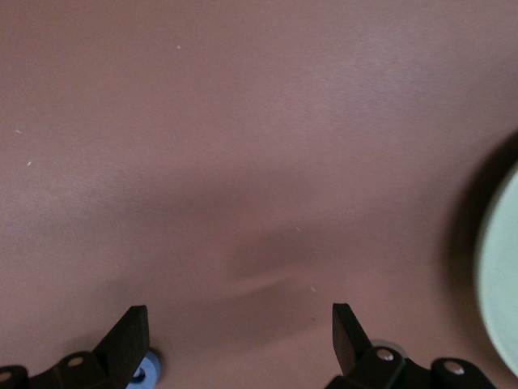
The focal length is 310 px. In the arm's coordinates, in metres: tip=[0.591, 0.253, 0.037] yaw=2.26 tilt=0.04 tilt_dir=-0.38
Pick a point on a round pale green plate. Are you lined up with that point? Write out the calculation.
Round pale green plate: at (497, 245)
Where the gripper would land: (245, 278)
Offset right in the image ≈ 0.158 m
Offset up in the image ≈ 0.022 m
Image right, in the arm's axes = (cos(yaw), sin(yaw)) = (cos(2.26), sin(2.26)) = (-0.636, 0.772)
Image up, in the arm's axes = (-sin(yaw), cos(yaw)) = (-0.772, -0.636)
Move = offset right × image right + offset up × image up = 0.158 × (-0.636, 0.772) + 0.022 × (-0.772, -0.636) = (-0.117, 0.108) m
Target = tip + move = (0.591, 0.253) + (-0.117, 0.108) = (0.474, 0.361) m
Distance to move = √((-0.117)² + 0.108²) = 0.159 m
Lined up (within 0.02 m)? 0.159 ≥ 0.02, so no
